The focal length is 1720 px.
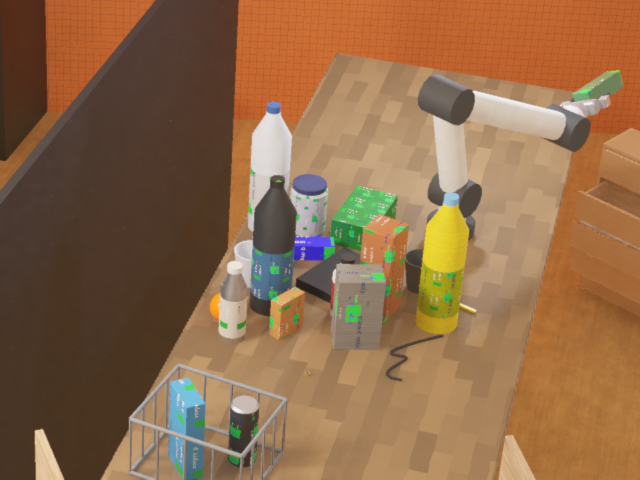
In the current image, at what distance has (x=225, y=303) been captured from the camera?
3493 mm

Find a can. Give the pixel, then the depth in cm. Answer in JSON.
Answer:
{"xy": [243, 428], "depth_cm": 315.5}

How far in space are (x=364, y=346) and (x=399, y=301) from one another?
181 millimetres

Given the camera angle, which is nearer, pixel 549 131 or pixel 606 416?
pixel 549 131

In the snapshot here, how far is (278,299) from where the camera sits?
11.595 ft

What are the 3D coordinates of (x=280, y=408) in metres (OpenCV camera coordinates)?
(-0.072, 0.309, 3.155)

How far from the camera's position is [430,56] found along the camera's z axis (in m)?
6.26

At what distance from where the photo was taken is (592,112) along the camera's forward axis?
4.11 meters

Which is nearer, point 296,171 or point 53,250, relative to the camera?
point 53,250

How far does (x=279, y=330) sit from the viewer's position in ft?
11.65

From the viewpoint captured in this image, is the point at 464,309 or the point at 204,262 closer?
the point at 464,309

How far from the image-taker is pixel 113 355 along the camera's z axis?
4149mm

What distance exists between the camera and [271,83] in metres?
6.29

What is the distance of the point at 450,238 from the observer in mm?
3498

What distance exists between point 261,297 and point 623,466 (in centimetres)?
159.5

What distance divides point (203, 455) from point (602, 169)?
8.131 feet

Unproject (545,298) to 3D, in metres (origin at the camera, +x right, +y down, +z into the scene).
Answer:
(0.717, 0.186, 5.475)

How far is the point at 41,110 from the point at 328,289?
280.9cm
